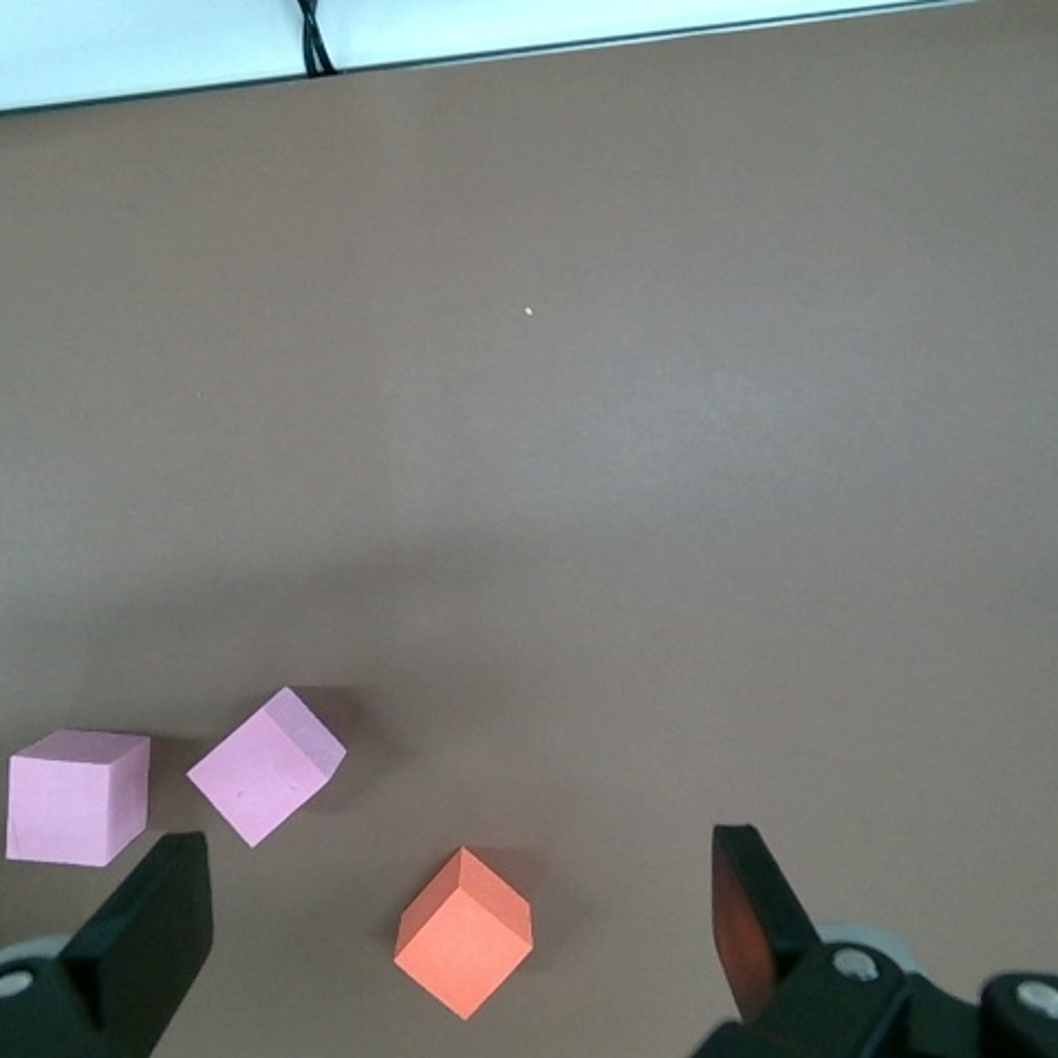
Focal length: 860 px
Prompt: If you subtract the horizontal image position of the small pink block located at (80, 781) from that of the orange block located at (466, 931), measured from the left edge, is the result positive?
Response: yes

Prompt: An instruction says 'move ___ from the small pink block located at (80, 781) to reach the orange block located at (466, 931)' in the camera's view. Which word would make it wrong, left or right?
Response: left

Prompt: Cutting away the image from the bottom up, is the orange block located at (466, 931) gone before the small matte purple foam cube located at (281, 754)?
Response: yes

